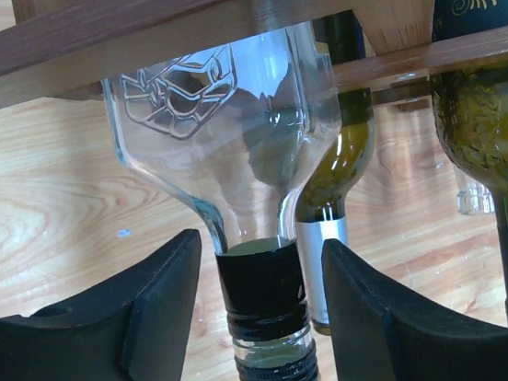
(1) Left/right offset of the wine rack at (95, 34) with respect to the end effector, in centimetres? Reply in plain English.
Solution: I need to move sideways to line up with the wine rack at (95, 34), and the move is 3.0 centimetres left.
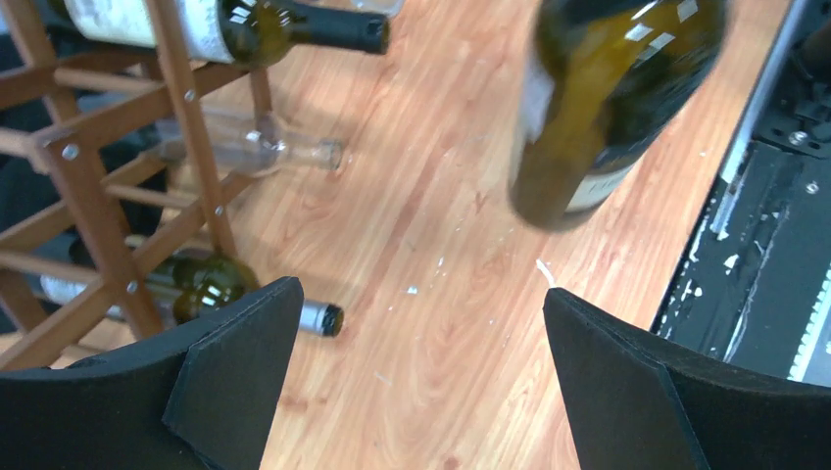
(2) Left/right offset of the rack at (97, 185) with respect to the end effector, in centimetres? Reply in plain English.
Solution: I need to move sideways to line up with the rack at (97, 185), and the move is 20.1 centimetres left.
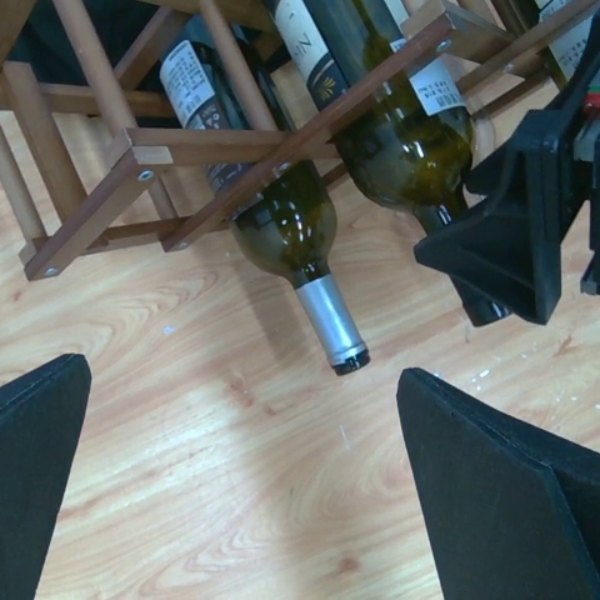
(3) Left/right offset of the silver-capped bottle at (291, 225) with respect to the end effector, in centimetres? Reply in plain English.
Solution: I need to move sideways to line up with the silver-capped bottle at (291, 225), and the move is 3.0 centimetres right.
